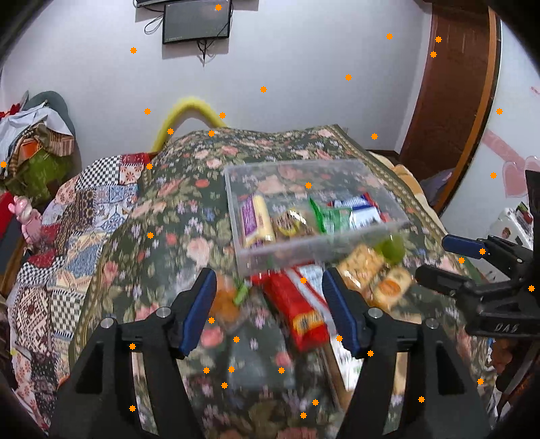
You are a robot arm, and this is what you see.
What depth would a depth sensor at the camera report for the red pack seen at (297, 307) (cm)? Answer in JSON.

{"answer_cm": 18.2}

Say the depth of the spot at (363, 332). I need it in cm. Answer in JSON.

{"answer_cm": 6.5}

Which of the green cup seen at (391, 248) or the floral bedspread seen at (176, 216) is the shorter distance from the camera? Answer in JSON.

{"answer": "green cup"}

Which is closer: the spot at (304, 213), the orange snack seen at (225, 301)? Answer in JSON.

{"answer": "orange snack seen at (225, 301)"}

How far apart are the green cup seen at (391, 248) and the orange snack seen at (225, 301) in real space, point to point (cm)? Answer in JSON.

{"answer_cm": 24.1}

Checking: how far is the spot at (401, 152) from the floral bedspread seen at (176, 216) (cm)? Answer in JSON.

{"answer_cm": 240.1}

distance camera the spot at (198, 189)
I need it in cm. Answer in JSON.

{"answer_cm": 36.6}

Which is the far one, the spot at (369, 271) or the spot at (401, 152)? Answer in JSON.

{"answer": "spot at (401, 152)"}

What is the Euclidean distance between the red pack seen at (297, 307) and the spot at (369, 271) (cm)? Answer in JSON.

{"answer_cm": 11.7}

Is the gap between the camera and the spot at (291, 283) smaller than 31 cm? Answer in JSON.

{"answer": true}

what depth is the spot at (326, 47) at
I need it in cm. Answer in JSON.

{"answer_cm": 107.8}

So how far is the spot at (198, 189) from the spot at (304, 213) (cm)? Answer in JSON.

{"answer_cm": 20.6}

